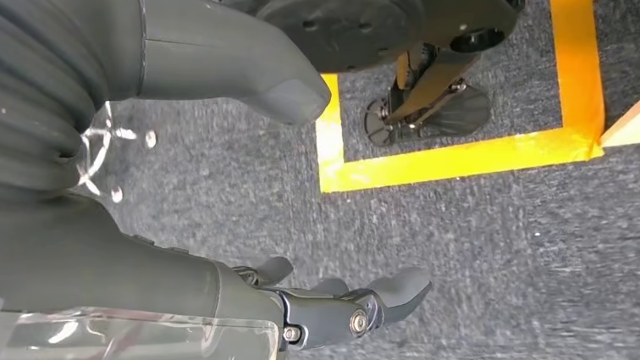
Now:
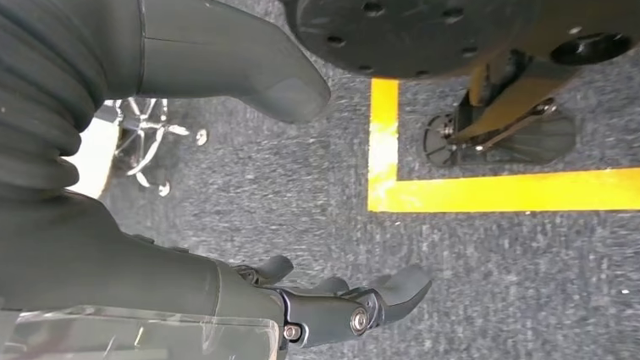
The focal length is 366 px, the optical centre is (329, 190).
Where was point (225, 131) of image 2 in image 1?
[175, 131]
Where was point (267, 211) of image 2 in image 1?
[225, 204]
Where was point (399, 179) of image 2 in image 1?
[346, 160]
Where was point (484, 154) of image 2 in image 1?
[417, 131]
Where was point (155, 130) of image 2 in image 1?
[100, 135]
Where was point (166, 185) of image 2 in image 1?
[118, 191]
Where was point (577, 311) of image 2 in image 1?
[503, 255]
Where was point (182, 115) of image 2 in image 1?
[127, 119]
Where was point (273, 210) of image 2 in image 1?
[232, 202]
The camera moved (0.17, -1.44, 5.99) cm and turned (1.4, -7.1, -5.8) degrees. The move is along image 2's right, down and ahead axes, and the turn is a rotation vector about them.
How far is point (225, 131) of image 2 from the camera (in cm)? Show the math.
In image 1: (175, 131)
Lens distortion: small
Corrected for the turn = (175, 131) rotated by (-1.4, 7.1, 5.8) degrees = (232, 130)
Disparity in x = 232 - 225 = 7 px, too small to triangulate
Estimated depth: about 100.5 cm
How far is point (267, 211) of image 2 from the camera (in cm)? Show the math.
In image 1: (225, 204)
Lens distortion: small
Corrected for the turn = (225, 204) rotated by (-1.4, 7.1, 5.8) degrees = (271, 204)
Disparity in y = 204 - 211 = -7 px, too small to triangulate
Estimated depth: about 88.6 cm
